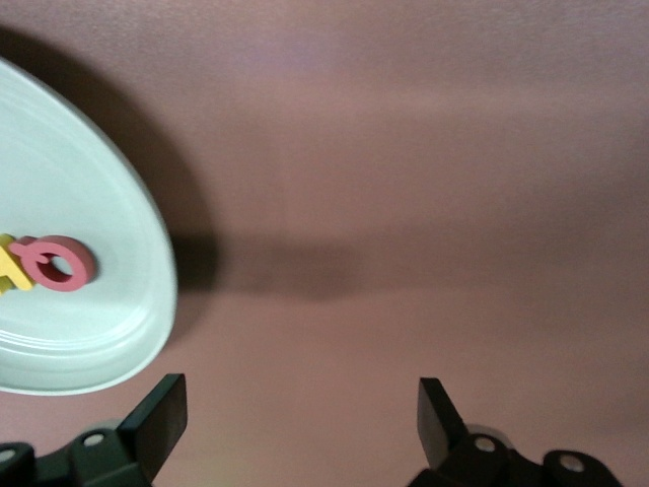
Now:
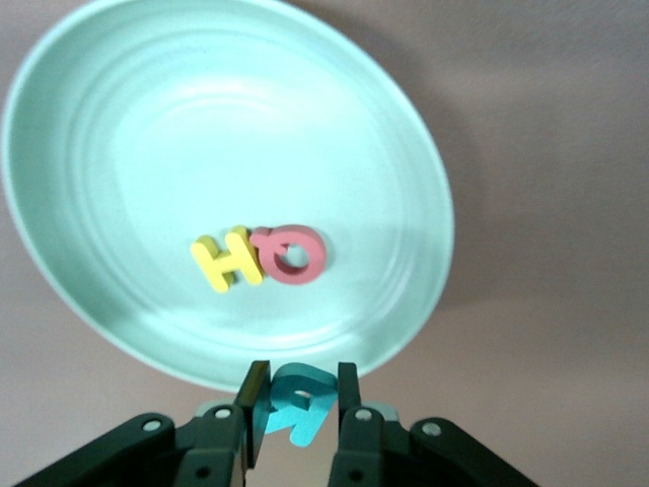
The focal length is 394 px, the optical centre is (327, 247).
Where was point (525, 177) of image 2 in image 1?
[259, 201]
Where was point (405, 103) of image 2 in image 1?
[93, 136]
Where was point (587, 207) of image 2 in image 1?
[319, 230]
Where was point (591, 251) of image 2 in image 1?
[332, 268]
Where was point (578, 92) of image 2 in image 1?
[284, 132]
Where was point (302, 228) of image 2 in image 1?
[62, 239]
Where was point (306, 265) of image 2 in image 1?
[72, 273]
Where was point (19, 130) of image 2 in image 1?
out of view
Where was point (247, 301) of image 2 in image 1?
[30, 306]
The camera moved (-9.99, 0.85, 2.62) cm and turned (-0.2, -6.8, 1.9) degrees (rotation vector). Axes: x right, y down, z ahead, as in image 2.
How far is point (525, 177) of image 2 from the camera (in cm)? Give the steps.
In image 1: (259, 201)
Lens distortion: small
Corrected for the turn = (259, 201) rotated by (0.2, 6.8, -1.9) degrees = (305, 202)
Disparity in x = 305 - 525 = -220 px
Pixels from centre = 305 - 327 = -22 px
Depth = (focal length × move right - pixels from centre × move ahead) / disparity = (394 × (-9.99) - (-22) × 2.62) / (-220) = (-3936.06 - (-57.64)) / (-220) = -3878.42 / (-220) = 17.6 cm
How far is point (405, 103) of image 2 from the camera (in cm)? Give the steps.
In image 1: (93, 136)
Lens distortion: small
Corrected for the turn = (93, 136) rotated by (0.2, 6.8, -1.9) degrees = (149, 148)
Disparity in x = 149 - 405 = -256 px
Pixels from centre = 149 - 327 = -178 px
Depth = (focal length × move right - pixels from centre × move ahead) / disparity = (394 × (-9.99) - (-178) × 2.62) / (-256) = (-3936.06 - (-466.36)) / (-256) = -3469.7 / (-256) = 13.6 cm
